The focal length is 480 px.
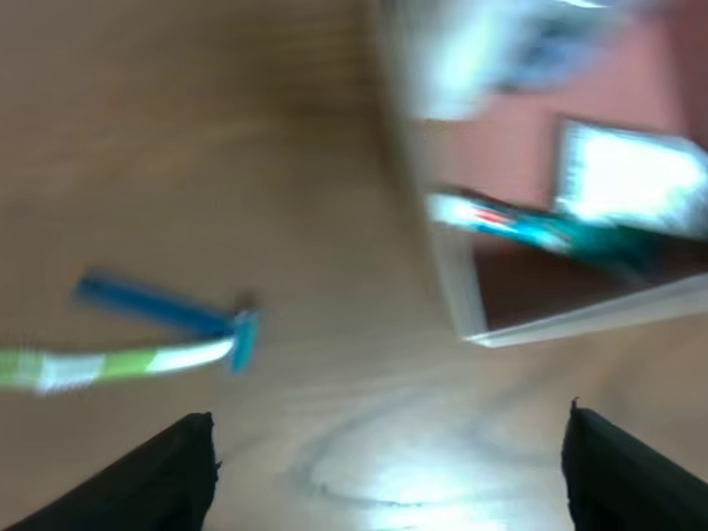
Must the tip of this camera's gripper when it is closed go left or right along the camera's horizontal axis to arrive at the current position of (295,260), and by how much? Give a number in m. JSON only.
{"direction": "left", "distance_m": 0.041}

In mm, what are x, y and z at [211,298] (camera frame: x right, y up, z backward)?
(-90, -21, -311)

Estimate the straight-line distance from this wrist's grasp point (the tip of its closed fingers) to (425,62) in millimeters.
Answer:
194

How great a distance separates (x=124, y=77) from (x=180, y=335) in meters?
0.172

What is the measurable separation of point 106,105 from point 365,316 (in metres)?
0.216

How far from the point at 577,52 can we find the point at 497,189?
9.4cm

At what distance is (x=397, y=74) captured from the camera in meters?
0.317

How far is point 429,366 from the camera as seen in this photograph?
0.307 metres

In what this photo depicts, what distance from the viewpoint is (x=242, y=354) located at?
1.013 feet

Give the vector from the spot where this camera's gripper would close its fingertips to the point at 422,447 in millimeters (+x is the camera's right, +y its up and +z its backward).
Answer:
(40, -83, -209)

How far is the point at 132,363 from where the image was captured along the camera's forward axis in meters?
0.309

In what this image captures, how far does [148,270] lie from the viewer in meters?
0.312

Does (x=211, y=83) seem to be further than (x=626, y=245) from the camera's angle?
Yes

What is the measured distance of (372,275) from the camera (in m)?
0.310

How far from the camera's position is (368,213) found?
31.2 cm

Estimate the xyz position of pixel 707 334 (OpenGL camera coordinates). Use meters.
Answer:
(0.237, -0.046, -0.306)

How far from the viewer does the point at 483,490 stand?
0.303 metres

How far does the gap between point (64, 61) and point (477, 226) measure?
0.289m

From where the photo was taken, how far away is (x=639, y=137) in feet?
0.931

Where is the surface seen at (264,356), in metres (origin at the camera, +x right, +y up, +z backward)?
(-0.056, -0.058, -0.309)

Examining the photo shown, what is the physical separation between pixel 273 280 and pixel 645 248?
0.239m

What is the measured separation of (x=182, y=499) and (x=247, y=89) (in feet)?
0.918

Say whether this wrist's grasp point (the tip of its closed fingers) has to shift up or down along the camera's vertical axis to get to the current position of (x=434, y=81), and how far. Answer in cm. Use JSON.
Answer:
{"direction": "up", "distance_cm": 12.3}
